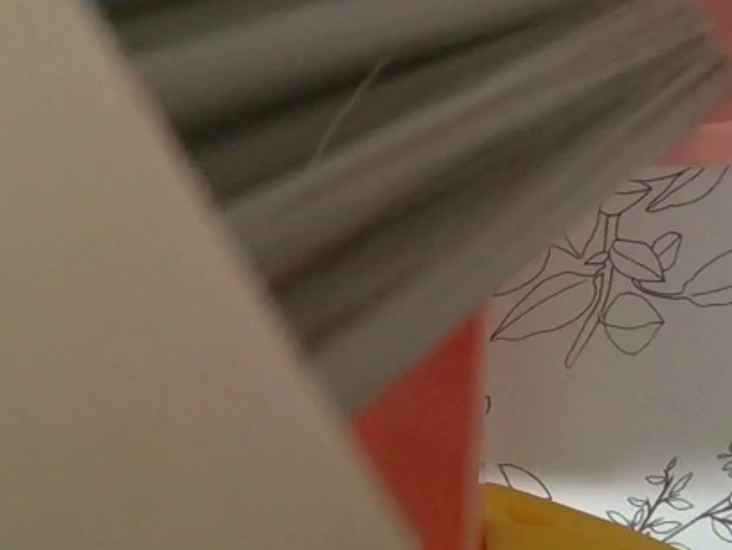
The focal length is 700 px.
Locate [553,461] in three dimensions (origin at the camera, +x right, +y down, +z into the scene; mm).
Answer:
(30, 30, 115)

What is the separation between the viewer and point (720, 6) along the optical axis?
9.8 cm

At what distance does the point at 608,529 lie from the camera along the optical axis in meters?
0.08

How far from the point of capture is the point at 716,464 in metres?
0.11

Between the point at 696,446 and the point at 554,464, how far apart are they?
2.3 centimetres

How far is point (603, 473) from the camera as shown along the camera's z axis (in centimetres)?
11.5

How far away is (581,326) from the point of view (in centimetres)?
11.0

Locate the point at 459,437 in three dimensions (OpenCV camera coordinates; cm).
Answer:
(1.0, 1.7, 7.6)

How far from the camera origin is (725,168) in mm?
104

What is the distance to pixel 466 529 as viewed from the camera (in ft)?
0.26

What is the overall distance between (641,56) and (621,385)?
50 millimetres

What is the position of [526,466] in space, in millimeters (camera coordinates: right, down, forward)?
(26, 31, 115)

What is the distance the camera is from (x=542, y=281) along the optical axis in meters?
0.11

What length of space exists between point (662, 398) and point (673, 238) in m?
0.03

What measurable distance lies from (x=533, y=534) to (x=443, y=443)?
0.01 m

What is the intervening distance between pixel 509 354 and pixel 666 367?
2.5 cm

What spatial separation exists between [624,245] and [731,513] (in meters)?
0.05

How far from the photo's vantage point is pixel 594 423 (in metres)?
0.11
